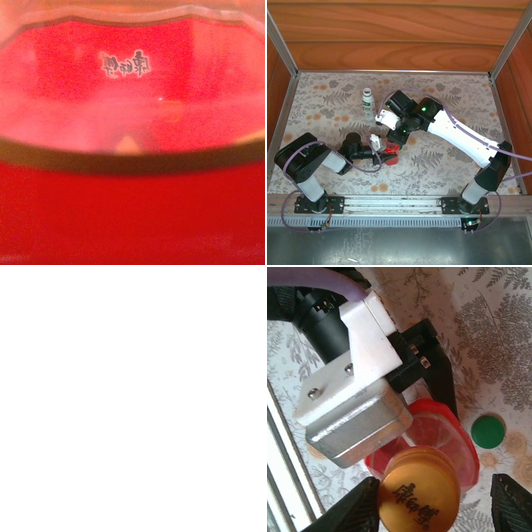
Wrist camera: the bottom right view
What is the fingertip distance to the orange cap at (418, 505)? approx 1.1 cm
